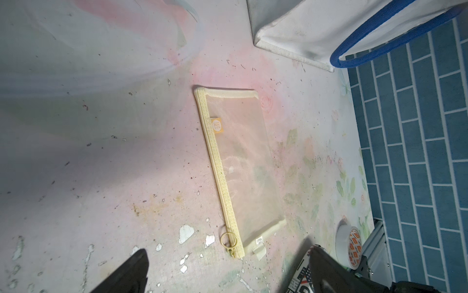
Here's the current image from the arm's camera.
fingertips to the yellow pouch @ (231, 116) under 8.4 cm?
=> nope
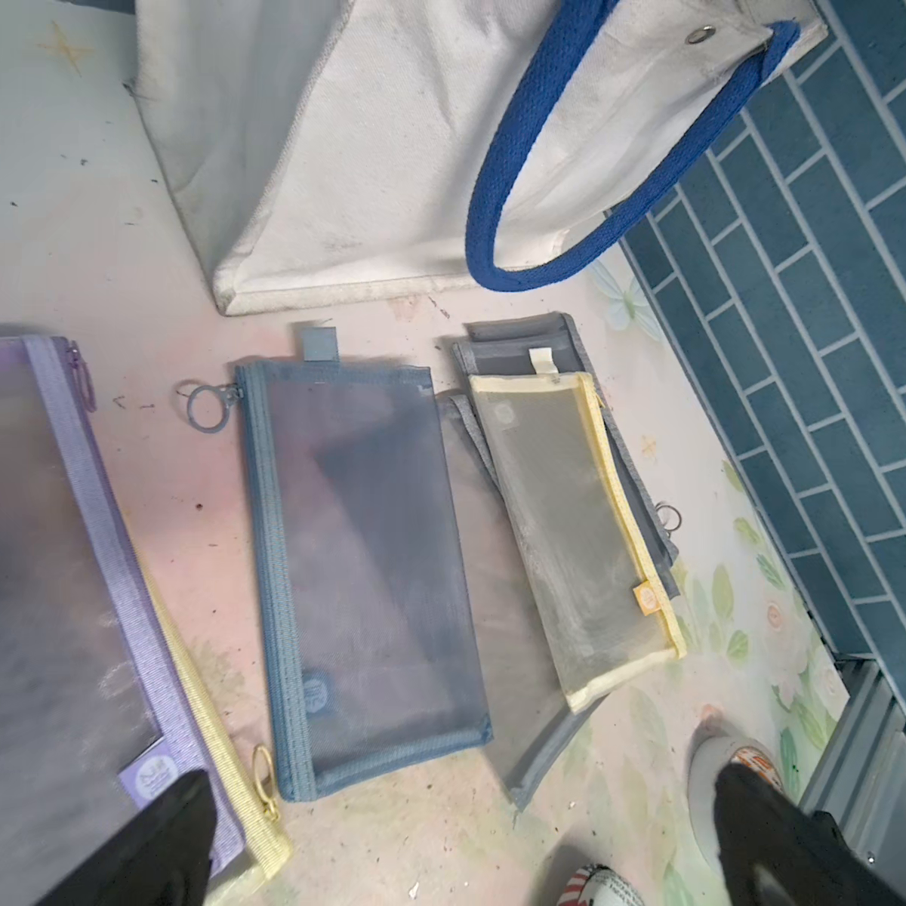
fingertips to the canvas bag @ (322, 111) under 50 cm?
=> yep
